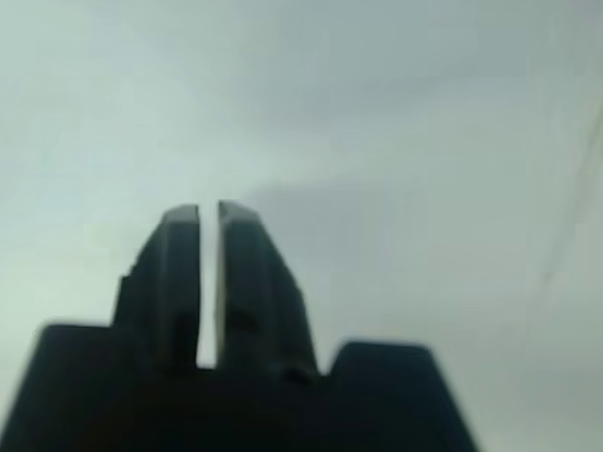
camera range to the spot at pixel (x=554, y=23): 7.1 inches
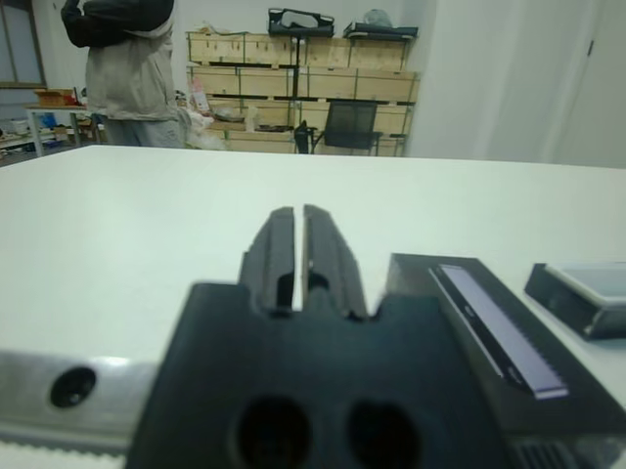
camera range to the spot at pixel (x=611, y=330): 5.0 inches
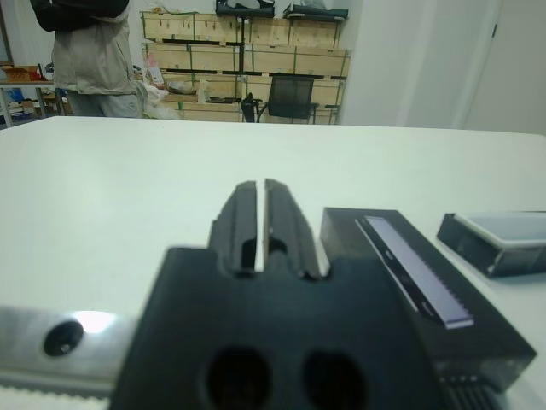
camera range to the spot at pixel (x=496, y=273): 5.3 inches
